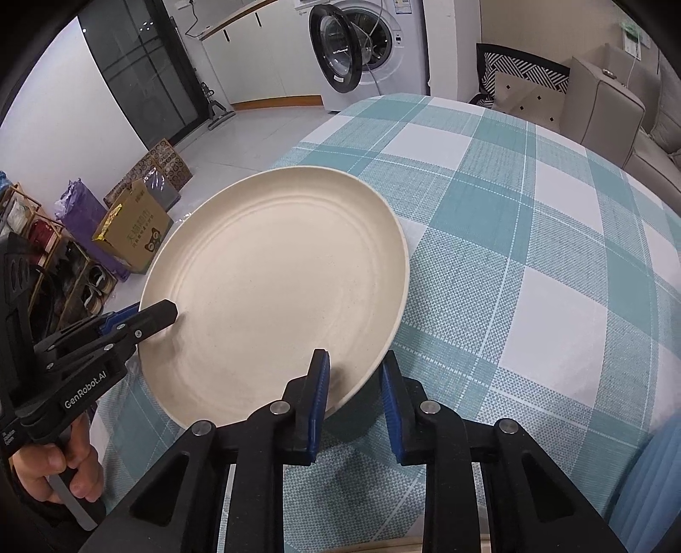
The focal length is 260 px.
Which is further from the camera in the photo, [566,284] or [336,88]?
[336,88]

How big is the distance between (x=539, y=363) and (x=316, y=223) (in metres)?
0.17

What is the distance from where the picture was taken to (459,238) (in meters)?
0.16

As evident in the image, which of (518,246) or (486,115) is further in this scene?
(486,115)

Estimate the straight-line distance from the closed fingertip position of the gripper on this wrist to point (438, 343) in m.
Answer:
0.05

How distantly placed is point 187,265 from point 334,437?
177mm

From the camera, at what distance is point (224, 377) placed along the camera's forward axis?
14.4 cm

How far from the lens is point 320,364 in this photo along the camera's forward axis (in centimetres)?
10.5

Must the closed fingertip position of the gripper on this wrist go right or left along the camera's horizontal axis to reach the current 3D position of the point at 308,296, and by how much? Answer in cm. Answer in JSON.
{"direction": "left", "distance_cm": 2.8}

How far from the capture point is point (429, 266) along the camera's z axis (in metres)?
0.16

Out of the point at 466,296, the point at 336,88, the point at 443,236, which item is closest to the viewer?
the point at 466,296

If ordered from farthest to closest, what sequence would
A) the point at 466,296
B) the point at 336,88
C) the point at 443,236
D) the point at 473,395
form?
the point at 336,88 > the point at 443,236 > the point at 466,296 > the point at 473,395

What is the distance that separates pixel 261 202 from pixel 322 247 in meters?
0.08

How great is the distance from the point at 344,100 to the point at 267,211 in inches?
52.27

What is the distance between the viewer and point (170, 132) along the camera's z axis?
1.42 m

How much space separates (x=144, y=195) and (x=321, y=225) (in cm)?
116.4

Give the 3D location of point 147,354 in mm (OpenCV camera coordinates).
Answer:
(-142, 42, 136)

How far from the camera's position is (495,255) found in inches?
6.05

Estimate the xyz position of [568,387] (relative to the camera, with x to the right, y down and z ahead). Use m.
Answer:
(0.124, 0.054, 0.105)

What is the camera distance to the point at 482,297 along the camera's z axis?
0.14 m

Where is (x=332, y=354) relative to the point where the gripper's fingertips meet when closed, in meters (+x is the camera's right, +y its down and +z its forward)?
(-0.012, -0.005, 0.007)

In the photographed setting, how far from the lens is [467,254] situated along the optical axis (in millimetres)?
157

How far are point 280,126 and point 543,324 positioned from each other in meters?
1.67

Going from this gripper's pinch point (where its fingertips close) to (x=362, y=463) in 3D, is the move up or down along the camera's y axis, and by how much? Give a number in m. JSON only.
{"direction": "down", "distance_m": 0.048}

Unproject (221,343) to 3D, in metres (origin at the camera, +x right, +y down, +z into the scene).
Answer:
(-0.087, 0.032, 0.155)

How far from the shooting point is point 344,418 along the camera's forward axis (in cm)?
12.5

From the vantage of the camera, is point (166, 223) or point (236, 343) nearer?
point (236, 343)
